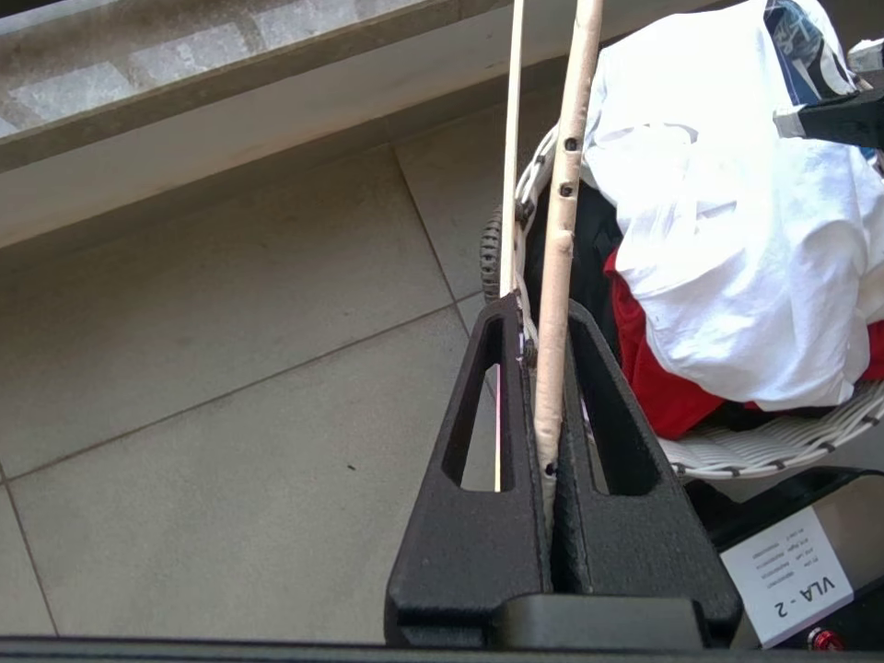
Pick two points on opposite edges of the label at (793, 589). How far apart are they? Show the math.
True span ≈ 9.3 cm
Edges: (764, 531), (810, 623)
Span in pixels = √((810 - 764)² + (623 - 531)²) = 103 px
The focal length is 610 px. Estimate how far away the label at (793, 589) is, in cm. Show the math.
Distance = focal length × true span / span in pixels = 610 × 9.3 / 103 = 55.1 cm
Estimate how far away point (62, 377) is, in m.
0.736
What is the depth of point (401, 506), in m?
0.759
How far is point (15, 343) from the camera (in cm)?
73.4
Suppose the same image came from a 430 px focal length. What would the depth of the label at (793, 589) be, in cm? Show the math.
Distance = focal length × true span / span in pixels = 430 × 9.3 / 103 = 38.8 cm
